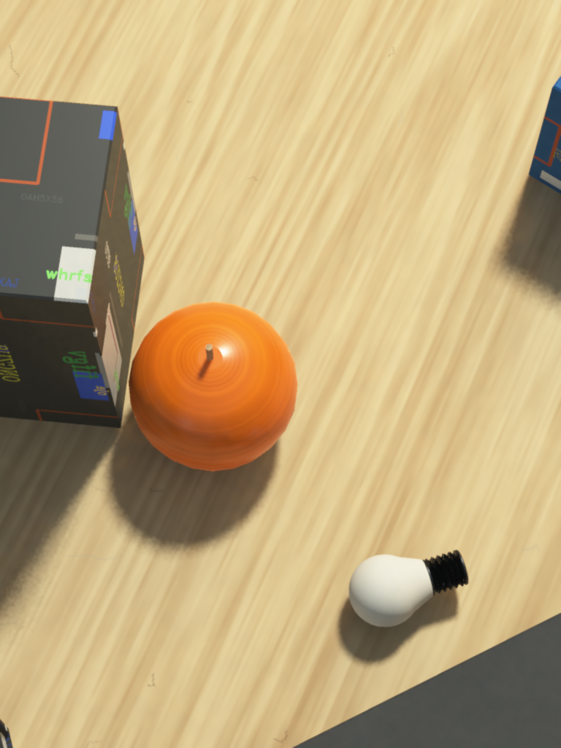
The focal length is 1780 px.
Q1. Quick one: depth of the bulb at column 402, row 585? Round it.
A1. Approx. 64 centimeters

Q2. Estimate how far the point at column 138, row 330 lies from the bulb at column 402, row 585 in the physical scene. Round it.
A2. Approx. 15 centimeters

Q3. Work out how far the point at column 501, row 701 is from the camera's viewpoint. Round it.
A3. Approx. 63 centimeters

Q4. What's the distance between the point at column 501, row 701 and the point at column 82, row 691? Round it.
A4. Approx. 15 centimeters

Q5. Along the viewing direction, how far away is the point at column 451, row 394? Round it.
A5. Approx. 69 centimeters

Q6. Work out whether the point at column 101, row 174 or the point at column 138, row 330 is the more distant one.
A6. The point at column 138, row 330

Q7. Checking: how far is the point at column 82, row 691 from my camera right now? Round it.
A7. Approx. 65 centimeters

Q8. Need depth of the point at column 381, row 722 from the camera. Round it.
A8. Approx. 62 centimeters

